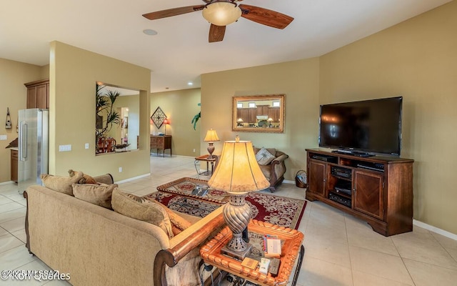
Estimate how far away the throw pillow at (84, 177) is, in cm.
204.2
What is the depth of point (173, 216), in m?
1.576
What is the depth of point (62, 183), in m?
1.921
